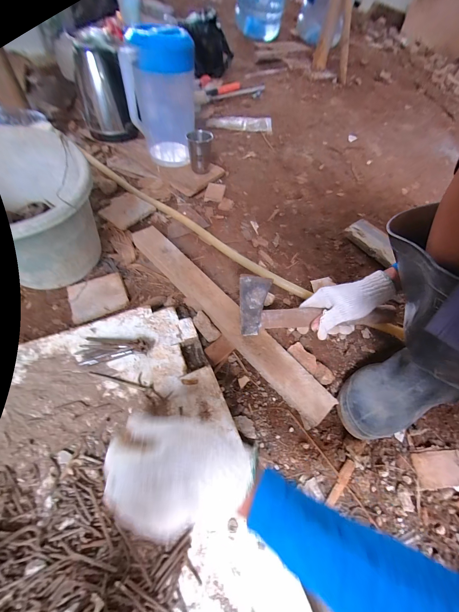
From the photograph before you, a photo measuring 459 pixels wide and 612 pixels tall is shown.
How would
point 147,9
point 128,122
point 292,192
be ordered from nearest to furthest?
point 292,192 → point 128,122 → point 147,9

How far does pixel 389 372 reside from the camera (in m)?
0.396

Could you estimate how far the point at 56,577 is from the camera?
248mm

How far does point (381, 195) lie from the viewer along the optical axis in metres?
0.692

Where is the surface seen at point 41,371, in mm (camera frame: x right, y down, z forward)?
(-285, 100, 351)

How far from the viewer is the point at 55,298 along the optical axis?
481 millimetres

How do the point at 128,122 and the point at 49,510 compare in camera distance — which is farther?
the point at 128,122

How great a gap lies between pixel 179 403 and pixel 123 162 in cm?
73.9

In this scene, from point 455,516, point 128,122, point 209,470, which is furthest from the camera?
point 128,122

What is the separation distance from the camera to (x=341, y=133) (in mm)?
833

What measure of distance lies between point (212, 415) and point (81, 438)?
7.12 inches

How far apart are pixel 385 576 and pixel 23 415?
1.409 feet

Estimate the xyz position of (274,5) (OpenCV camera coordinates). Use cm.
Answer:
(21.9, -147.4, 113.3)

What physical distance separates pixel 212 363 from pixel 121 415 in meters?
0.164

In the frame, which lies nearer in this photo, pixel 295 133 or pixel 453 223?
pixel 453 223

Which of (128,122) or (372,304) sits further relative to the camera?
(128,122)

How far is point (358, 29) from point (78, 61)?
7.614 ft

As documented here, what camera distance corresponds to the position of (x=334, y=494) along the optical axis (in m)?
0.346

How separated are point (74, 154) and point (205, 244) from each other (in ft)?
0.977

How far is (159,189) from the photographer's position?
2.196 feet

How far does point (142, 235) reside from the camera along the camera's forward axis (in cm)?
53.0

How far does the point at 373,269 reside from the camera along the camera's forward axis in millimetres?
555

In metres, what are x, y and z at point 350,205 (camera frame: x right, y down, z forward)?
(0.348, -0.290, 0.664)
